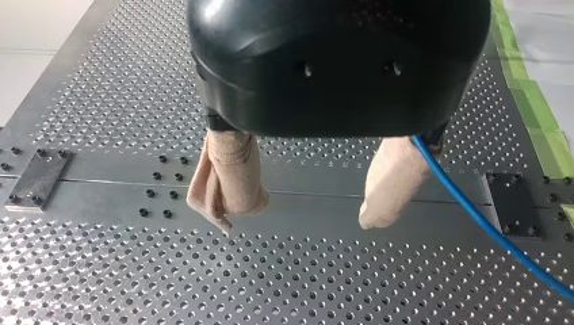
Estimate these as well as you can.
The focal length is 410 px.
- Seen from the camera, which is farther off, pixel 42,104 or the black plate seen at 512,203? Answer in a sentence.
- It's pixel 42,104.
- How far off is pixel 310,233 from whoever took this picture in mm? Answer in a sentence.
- That's 506 mm.
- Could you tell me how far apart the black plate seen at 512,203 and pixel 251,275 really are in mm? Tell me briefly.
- Estimated: 345 mm.
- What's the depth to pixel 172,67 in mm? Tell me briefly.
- Maybe 716 mm.
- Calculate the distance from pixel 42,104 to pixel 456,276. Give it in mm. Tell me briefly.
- About 649 mm, straight-line.
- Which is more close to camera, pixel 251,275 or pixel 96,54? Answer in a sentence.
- Pixel 251,275 is closest.
